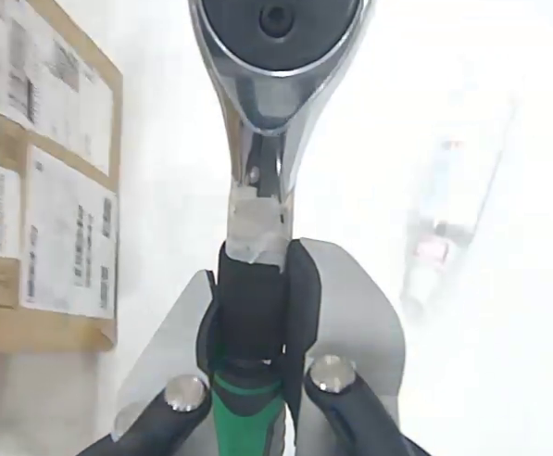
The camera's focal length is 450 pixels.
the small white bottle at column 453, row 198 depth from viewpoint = 269 millimetres.
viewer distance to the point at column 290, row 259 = 116 millimetres.
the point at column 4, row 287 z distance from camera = 252 millimetres.
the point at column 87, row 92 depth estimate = 342 millimetres.
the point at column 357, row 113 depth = 335 millimetres.
